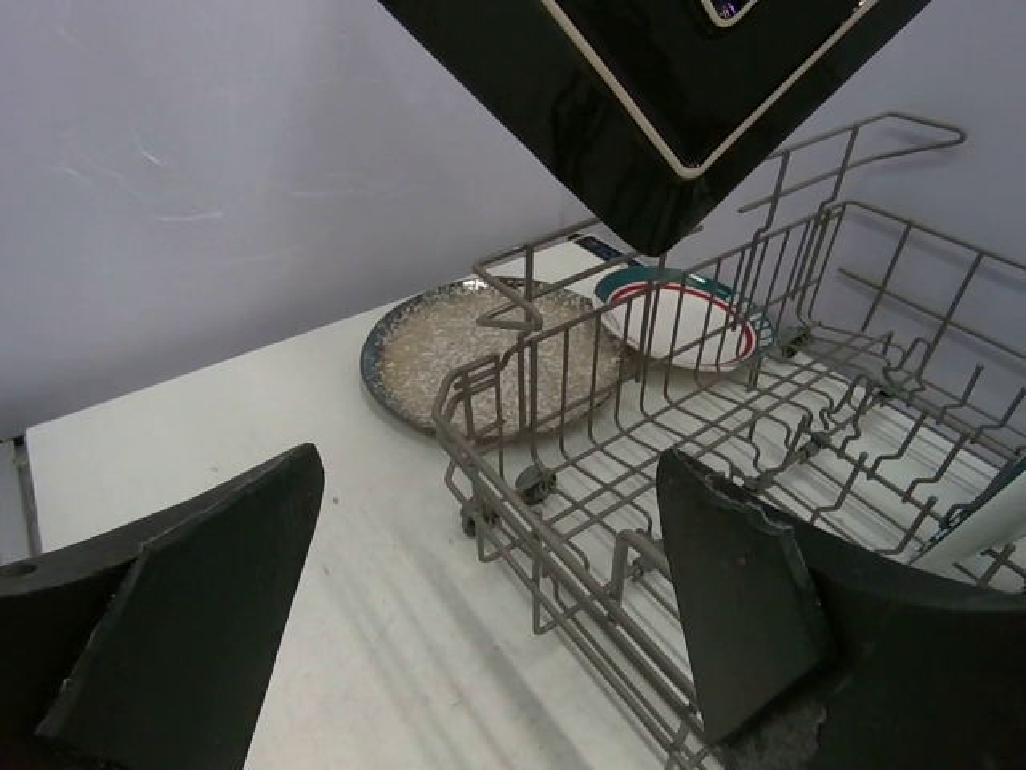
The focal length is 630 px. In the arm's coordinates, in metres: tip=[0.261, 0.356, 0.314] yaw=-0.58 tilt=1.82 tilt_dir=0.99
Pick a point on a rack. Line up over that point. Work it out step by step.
Rack: at (627, 502)
Spot straight below the gripper: below the image
Offset right in the image ~ 0.093 m
Offset up in the image ~ 0.236 m
Image right, in the arm's axes = (cos(yaw), sin(yaw)) = (cos(-0.58), sin(-0.58)) = (0.836, -0.548)
Image up, in the arm's axes = (-sin(yaw), cos(yaw)) = (0.548, 0.836)
Move = offset right * image right + offset up * image up = 0.093 * (0.836, -0.548) + 0.236 * (0.548, 0.836) = (0.207, 0.146) m
Target = tip + move = (0.261, 0.356) + (0.207, 0.146) = (0.468, 0.502) m
Length of the move = sqrt(0.207**2 + 0.146**2) = 0.253 m
Lined up before the move (within 0.02 m)? 0.253 >= 0.02, so no
